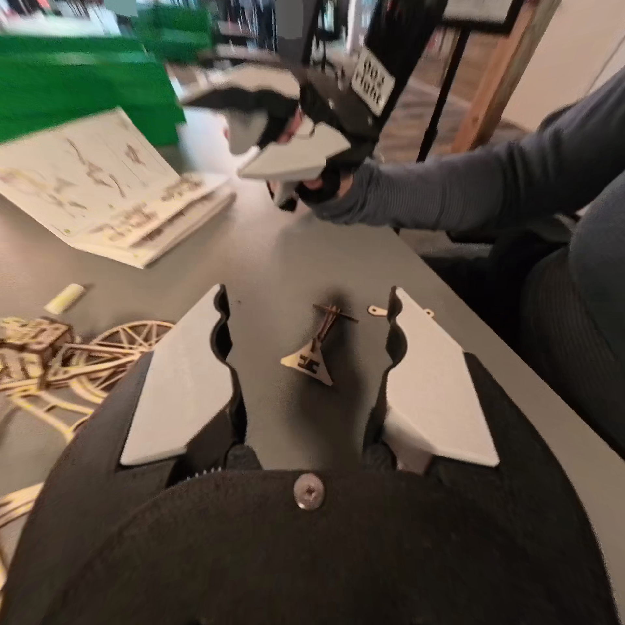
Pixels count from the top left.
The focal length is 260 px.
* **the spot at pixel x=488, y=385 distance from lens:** 77 mm
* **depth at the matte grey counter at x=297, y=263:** 260 mm
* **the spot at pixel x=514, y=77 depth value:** 1770 mm
